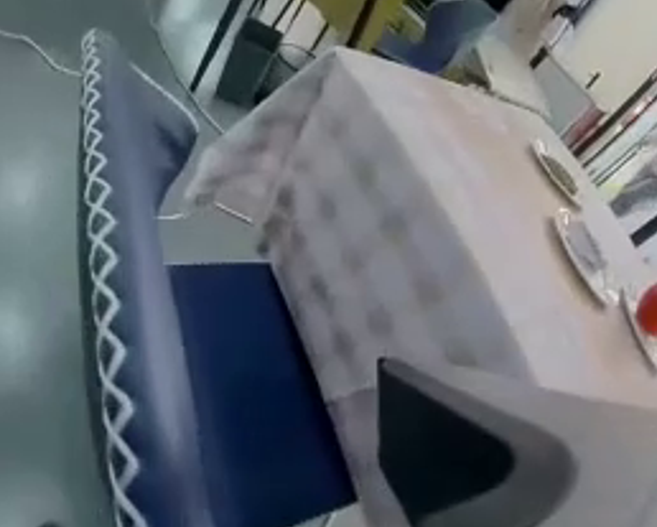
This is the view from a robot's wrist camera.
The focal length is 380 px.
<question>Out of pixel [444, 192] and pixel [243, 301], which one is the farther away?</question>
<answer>Pixel [243, 301]</answer>
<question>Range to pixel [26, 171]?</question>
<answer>82.4 cm</answer>
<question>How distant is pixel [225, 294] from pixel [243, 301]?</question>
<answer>3.0 cm</answer>
